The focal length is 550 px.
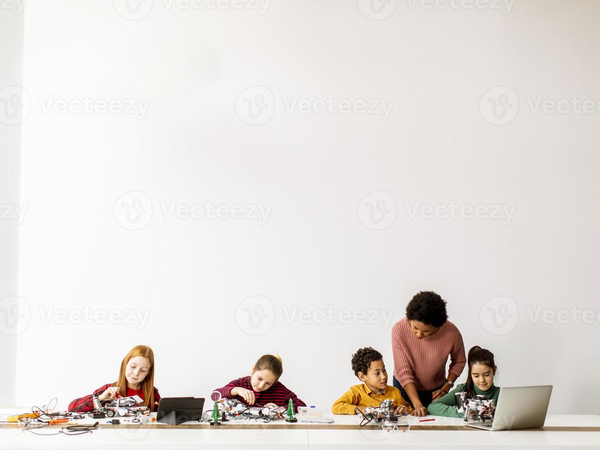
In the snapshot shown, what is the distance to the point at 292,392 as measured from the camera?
3467 millimetres

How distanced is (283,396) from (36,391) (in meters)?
2.17

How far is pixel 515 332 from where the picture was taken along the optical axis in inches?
173

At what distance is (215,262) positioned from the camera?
4432 millimetres

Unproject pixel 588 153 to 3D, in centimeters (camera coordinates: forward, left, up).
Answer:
(454, -237, 59)

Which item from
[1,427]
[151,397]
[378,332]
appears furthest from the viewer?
[378,332]

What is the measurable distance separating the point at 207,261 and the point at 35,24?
96.1 inches

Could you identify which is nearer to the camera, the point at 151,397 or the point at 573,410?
the point at 151,397

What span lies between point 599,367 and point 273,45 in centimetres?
369

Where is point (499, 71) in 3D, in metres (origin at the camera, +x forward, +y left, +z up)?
(4.59, -1.65, 1.27)

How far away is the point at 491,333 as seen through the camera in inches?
173

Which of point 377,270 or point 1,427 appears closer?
point 1,427

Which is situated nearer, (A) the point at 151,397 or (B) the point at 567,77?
(A) the point at 151,397

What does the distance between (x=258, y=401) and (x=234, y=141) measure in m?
2.12

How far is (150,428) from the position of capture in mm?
2737

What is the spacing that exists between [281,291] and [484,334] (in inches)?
64.9

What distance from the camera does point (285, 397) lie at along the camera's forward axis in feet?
11.4

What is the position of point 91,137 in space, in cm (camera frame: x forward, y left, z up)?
(451, 171, 72)

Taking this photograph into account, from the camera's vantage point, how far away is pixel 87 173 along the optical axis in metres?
4.49

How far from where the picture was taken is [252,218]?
14.7 feet

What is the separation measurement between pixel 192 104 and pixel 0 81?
61.9 inches

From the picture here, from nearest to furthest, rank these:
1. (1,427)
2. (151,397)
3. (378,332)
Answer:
1. (1,427)
2. (151,397)
3. (378,332)

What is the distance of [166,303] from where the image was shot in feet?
14.4
